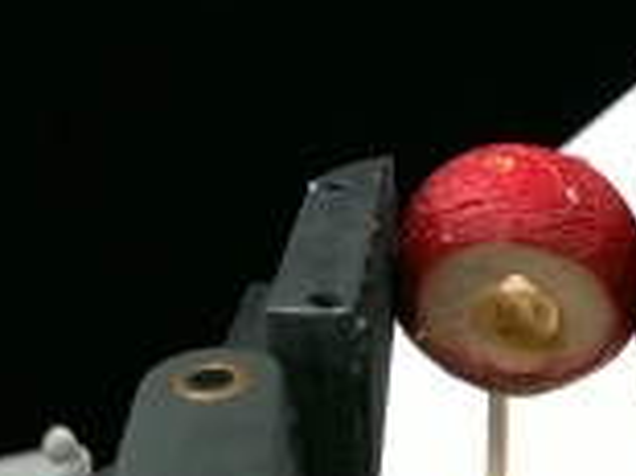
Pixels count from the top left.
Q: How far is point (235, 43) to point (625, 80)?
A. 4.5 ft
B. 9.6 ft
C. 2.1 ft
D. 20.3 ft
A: C.
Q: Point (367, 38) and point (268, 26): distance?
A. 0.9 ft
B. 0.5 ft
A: B.
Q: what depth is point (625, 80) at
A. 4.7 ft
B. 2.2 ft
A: A.
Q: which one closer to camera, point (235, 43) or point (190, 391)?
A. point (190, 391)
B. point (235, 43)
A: A.
